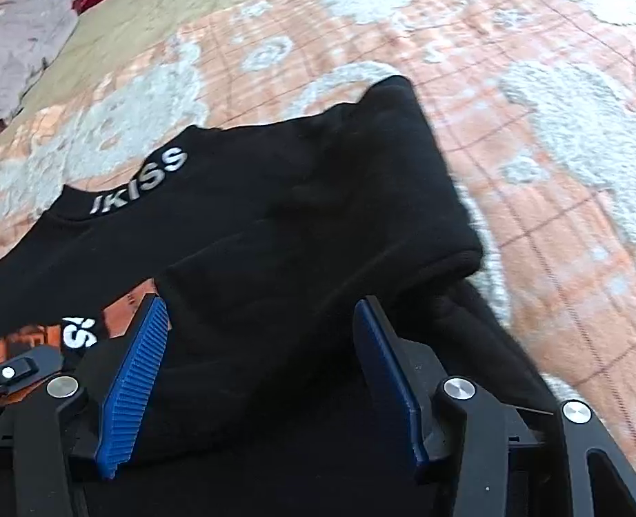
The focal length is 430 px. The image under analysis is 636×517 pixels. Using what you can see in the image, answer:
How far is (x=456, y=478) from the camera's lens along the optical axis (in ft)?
0.199

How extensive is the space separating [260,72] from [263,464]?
35.2cm

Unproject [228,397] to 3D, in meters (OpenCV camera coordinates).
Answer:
(-0.041, 0.067, 0.192)

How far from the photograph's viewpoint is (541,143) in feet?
0.724

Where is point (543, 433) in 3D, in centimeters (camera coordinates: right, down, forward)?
(4.9, 3.9, 7.6)

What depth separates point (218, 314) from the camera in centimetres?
22.2

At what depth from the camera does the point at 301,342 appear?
0.177 meters

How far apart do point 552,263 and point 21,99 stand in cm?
100.7

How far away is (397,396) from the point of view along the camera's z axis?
3.39 inches

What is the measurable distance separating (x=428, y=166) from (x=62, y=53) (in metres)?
1.101

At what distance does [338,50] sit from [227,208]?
202 millimetres

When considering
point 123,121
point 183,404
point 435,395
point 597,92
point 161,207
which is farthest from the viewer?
point 123,121

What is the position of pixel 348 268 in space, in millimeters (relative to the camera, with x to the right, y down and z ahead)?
(14, 5, 196)

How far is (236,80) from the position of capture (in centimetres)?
39.3

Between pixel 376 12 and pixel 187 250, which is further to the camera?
pixel 376 12

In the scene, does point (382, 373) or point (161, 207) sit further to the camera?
point (161, 207)

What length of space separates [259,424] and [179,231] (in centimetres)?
14.6

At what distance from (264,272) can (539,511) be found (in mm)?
186

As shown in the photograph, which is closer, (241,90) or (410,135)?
(410,135)

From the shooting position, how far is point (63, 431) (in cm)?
6.4

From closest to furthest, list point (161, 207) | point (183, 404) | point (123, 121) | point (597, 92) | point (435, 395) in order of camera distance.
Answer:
point (435, 395) < point (183, 404) < point (597, 92) < point (161, 207) < point (123, 121)

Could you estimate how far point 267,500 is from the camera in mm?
159

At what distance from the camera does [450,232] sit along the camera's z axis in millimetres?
158
